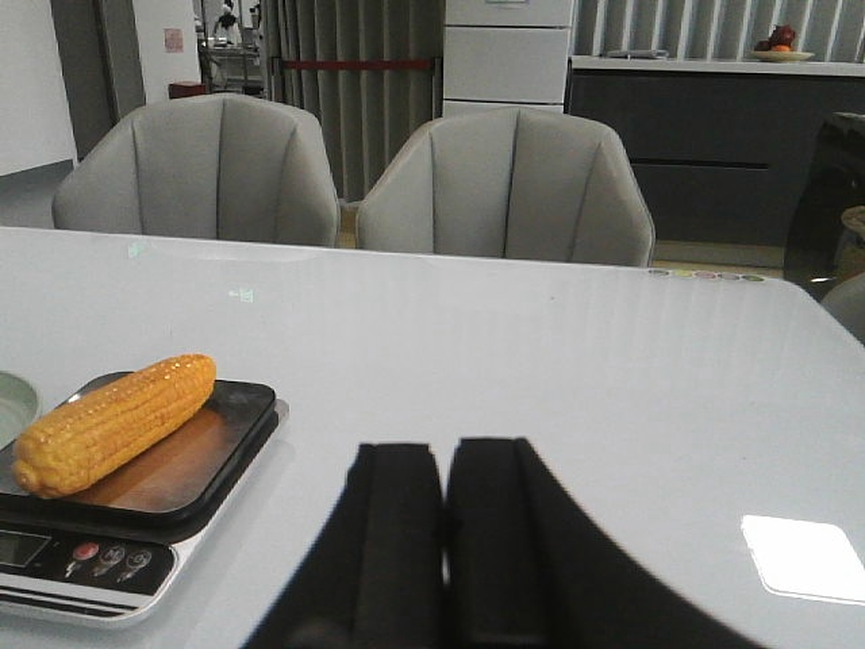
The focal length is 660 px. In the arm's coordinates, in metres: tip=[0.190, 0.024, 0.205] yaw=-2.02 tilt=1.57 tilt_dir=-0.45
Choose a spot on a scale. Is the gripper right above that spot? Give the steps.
Scale: at (91, 557)
Going straight down, the gripper lands at: (445, 491)
Gap right in the image ≈ -0.178 m
Gap up in the image ≈ 0.174 m (as if seen from straight overhead; perspective puts the point's pixel below the landing spot)
Image right, in the arm's axes = (cos(yaw), sin(yaw)) = (cos(-2.02), sin(-2.02)) = (-0.434, -0.901)
Image up, in the arm's axes = (-sin(yaw), cos(yaw)) = (0.901, -0.434)
Move = gap right × image right + gap up × image up = -0.178 × (-0.434, -0.901) + 0.174 × (0.901, -0.434) = (0.234, 0.085) m
Goal = tip + move = (0.190, 0.024) + (0.234, 0.085) = (0.424, 0.109) m
Length of the move = √(0.234² + 0.085²) = 0.249 m
Lined up (within 0.02 m)? 0.249 ≥ 0.02, so no
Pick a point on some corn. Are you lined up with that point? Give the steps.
Corn: at (95, 433)
Going straight down, the gripper lands at: (445, 491)
Gap right in the image ≈ -0.187 m
Gap up in the image ≈ 0.215 m
Image right, in the arm's axes = (cos(yaw), sin(yaw)) = (cos(-2.02), sin(-2.02)) = (-0.434, -0.901)
Image up, in the arm's axes = (-sin(yaw), cos(yaw)) = (0.901, -0.434)
Move = gap right × image right + gap up × image up = -0.187 × (-0.434, -0.901) + 0.215 × (0.901, -0.434) = (0.275, 0.075) m
Goal = tip + move = (0.190, 0.024) + (0.275, 0.075) = (0.465, 0.099) m
Length of the move = √(0.275² + 0.075²) = 0.285 m
Lined up (within 0.02 m)? 0.285 ≥ 0.02, so no
